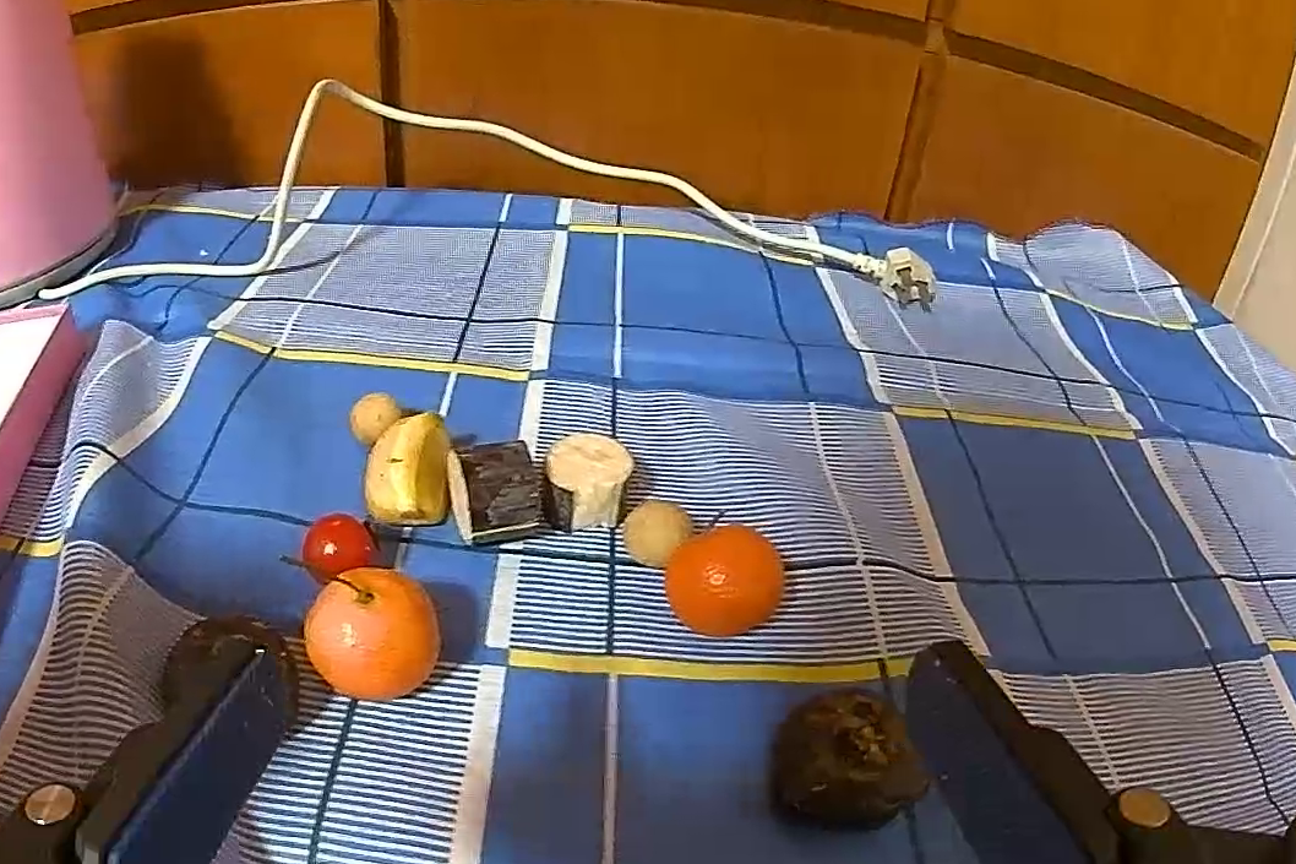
- If I nudge the orange at pixel <723, 580> away from the pink electric kettle, which way does it travel in the photo, left or right?
(1) right (2) left
- (1)
- After a left-right flip of the image, is the red cherry tomato at pixel <342, 541> to the right or left of the pink electric kettle?
(1) left (2) right
- (1)
- If a pointer landed on the red cherry tomato at pixel <342, 541> when it was meant for the orange at pixel <723, 580>, which direction would correct it, right or left?
(1) right (2) left
- (1)
- Which would a lidar pulse from the camera bounce back from sooner: the pink electric kettle or the orange at pixel <723, 580>?
(1) the pink electric kettle (2) the orange
- (2)
